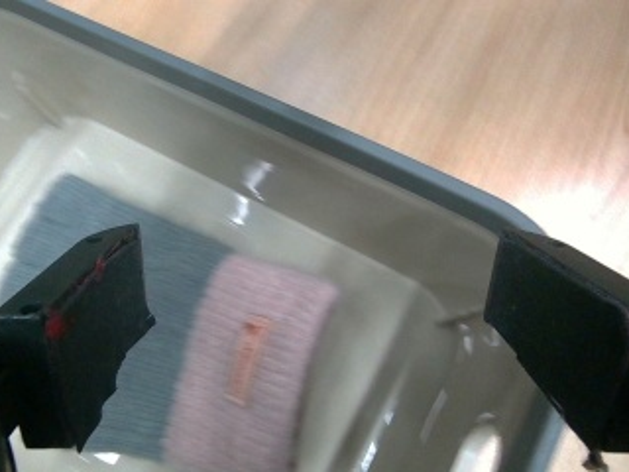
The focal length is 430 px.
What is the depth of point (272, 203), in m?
0.211
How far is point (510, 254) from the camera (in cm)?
8.6
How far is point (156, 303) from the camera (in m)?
0.211
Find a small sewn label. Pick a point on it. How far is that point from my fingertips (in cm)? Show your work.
Where the fingertips would meet: pixel (313, 264), depth ~ 11.4 cm
Small sewn label: pixel (258, 323), depth ~ 19.7 cm
Ahead = object depth - fingertip depth = 19.7 - 11.4 = 8.3 cm
Right of the fingertips ~ -1.8 cm
Down from the fingertips ~ 3.3 cm
Straight-line distance = sqrt(ahead**2 + right**2 + down**2) = sqrt(8.3**2 + (-1.8)**2 + 3.3**2) = 9.1 cm
